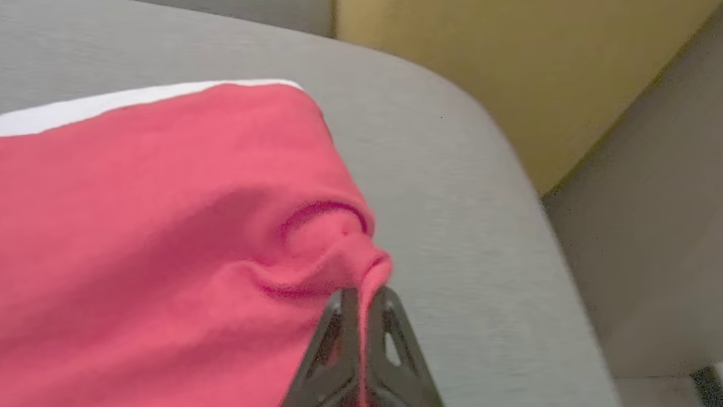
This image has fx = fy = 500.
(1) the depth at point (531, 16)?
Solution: 43.7 centimetres
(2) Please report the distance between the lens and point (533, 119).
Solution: 52.9 centimetres
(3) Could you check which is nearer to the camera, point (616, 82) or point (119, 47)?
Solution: point (119, 47)
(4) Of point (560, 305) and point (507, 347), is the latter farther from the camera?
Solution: no
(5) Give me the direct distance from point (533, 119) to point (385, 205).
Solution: 32.3 centimetres
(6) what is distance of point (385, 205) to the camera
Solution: 26.5 centimetres
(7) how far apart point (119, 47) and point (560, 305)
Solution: 27.8 centimetres
